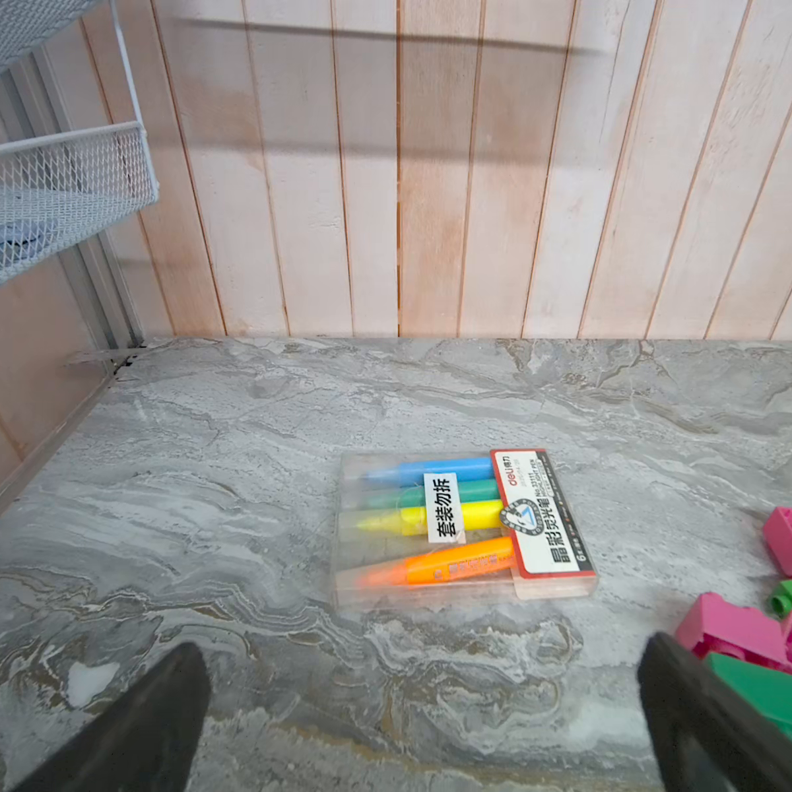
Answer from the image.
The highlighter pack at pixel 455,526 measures 8.7 cm across.
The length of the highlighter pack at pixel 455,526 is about 13.4 cm.
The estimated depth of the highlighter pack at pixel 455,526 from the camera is 24.5 cm.
